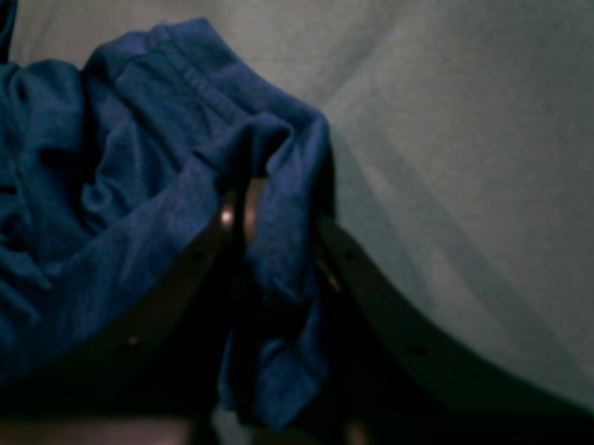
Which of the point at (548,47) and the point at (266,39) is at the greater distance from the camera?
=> the point at (266,39)
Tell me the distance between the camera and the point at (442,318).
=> roughly 9.9 centimeters
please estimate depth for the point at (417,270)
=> roughly 10.4 centimeters
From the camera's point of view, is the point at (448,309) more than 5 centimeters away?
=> yes
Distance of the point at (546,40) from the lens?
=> roughly 9.8 centimeters
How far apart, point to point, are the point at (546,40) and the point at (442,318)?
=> roughly 8.3 centimeters
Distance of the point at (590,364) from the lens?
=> roughly 8.5 centimeters
